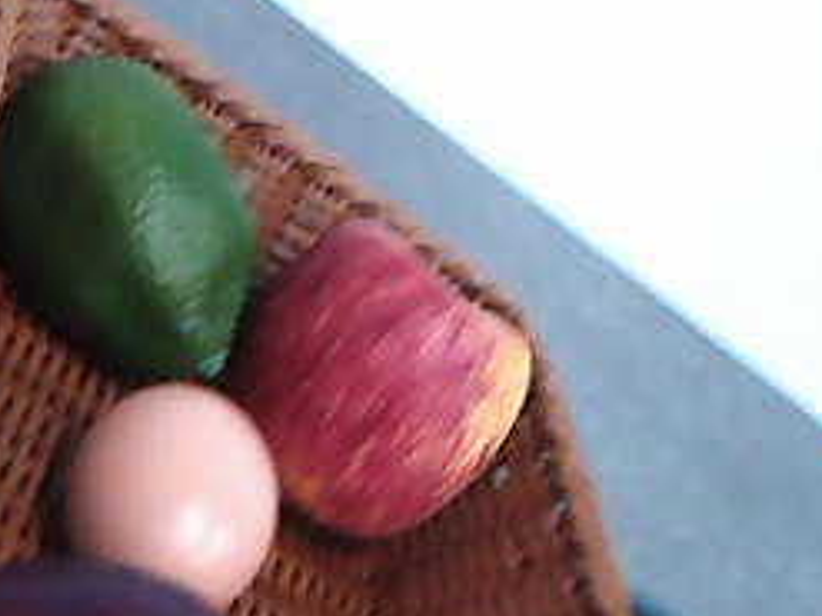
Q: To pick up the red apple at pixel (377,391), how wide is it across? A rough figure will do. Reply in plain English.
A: Probably around 3 inches.
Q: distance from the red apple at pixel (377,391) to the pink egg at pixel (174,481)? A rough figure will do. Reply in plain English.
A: 3 inches or so.
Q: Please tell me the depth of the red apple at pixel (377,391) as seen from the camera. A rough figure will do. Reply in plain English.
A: It's 14 inches away.
